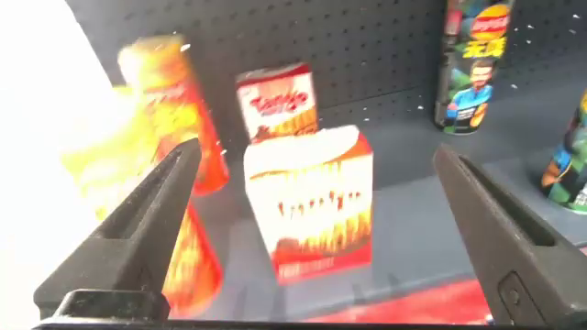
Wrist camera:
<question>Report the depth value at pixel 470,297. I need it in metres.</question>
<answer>The camera is 0.277 metres from pixel 470,297.</answer>
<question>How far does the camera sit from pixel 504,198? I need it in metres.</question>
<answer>Roughly 0.087 metres.</answer>
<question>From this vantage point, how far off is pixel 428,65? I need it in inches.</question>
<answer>Pixel 428,65 sits about 18.5 inches away.</answer>
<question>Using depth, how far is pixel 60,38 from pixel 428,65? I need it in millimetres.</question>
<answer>~518 millimetres</answer>
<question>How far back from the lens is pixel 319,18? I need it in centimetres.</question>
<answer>Depth: 40.5 centimetres.</answer>
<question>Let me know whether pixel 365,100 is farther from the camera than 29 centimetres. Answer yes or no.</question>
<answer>Yes.</answer>
